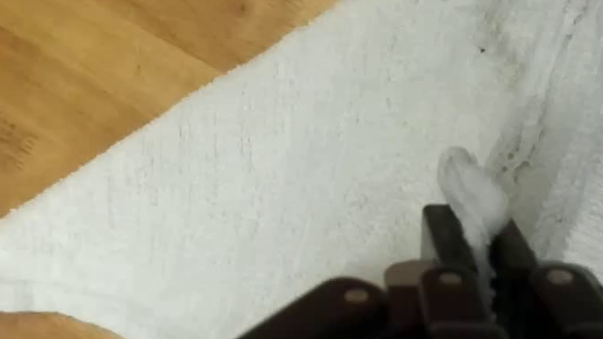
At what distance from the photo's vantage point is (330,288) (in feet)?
0.40

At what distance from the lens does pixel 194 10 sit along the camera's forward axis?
13.16 inches

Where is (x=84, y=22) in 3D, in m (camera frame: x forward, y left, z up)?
(0.353, 0.112, 0.076)

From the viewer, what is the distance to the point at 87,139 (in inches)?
14.06

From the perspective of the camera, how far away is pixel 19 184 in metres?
0.37

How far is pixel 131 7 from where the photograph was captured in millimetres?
344

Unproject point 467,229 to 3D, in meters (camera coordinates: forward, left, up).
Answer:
(0.154, -0.039, -0.014)

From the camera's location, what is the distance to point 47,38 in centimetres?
36.0

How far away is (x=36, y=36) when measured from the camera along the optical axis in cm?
36.2

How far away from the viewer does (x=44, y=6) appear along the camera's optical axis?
0.36 meters

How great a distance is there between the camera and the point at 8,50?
0.37 meters

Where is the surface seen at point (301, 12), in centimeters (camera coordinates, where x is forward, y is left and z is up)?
(31.8, 0.0, 7.5)

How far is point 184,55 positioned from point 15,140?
108mm
